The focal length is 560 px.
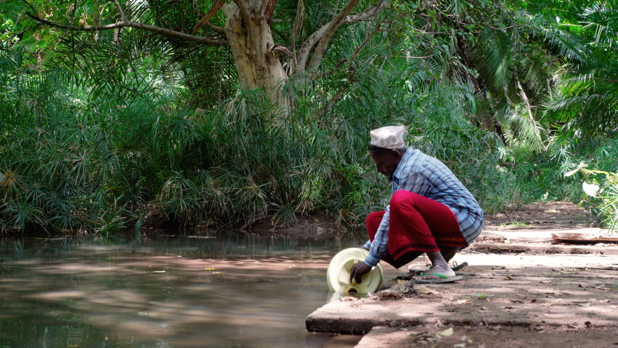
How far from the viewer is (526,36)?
17.9 meters

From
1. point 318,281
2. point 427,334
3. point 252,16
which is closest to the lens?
point 427,334

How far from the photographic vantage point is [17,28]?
33.6ft

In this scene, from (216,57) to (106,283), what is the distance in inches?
278

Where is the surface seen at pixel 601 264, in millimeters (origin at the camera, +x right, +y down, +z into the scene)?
(2259, 698, 4309)

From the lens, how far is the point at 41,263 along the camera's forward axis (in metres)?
5.00

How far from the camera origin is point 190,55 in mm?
10664

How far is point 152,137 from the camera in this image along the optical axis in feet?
26.5

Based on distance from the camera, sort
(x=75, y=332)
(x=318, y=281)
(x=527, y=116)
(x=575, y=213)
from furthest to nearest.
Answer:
(x=527, y=116) → (x=575, y=213) → (x=318, y=281) → (x=75, y=332)

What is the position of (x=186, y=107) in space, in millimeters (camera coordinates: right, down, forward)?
(-1986, -1074, 9039)

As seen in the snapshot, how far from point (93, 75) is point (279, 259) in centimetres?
535

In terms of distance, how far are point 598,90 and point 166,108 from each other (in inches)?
352

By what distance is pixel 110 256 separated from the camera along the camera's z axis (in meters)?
5.56

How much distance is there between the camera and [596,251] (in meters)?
5.24

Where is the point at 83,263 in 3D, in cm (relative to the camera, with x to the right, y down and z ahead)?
(-202, 80, 499)

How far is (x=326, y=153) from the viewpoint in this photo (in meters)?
8.23

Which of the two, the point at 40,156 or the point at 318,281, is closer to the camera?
the point at 318,281

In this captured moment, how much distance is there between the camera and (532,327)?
224cm

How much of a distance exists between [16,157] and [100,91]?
6.68 feet

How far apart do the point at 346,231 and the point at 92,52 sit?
5088mm

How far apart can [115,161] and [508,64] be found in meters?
12.8

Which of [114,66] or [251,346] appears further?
[114,66]

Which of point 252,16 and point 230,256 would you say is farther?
point 252,16
